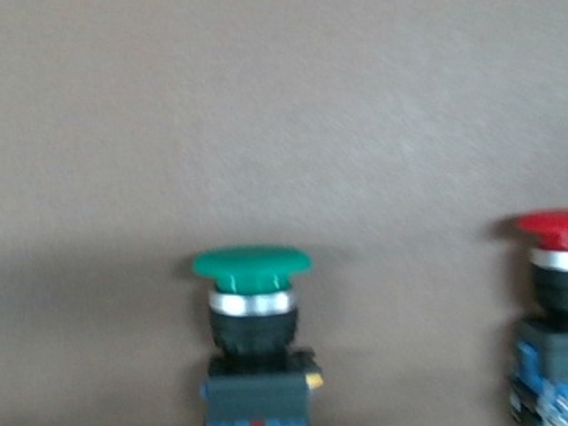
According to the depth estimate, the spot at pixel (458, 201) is 21.6cm from the camera.
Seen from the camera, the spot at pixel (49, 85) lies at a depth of 21.1cm.
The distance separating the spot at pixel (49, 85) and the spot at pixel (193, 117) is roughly 5.1cm.
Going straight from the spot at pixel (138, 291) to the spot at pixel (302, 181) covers 6.9cm.
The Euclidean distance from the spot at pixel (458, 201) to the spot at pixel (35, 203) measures 14.9cm.
